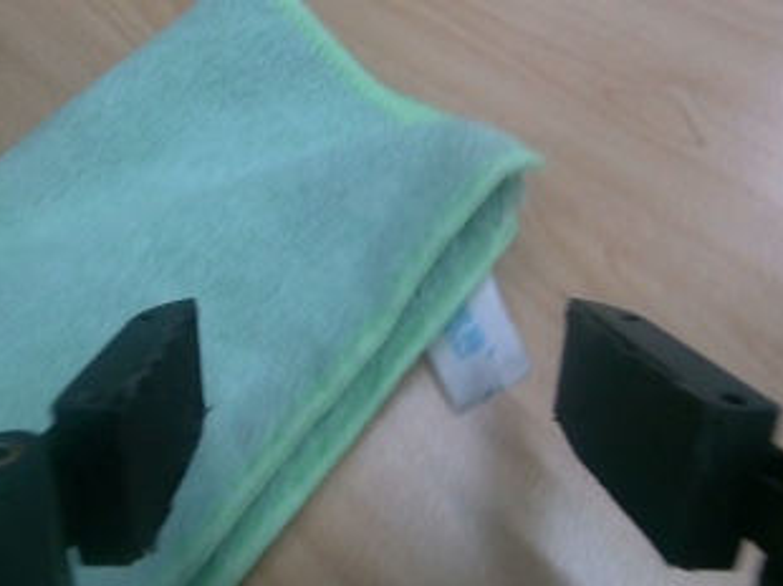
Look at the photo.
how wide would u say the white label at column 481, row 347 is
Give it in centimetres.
2.3 centimetres.
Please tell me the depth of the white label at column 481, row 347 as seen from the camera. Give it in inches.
5.2 inches.
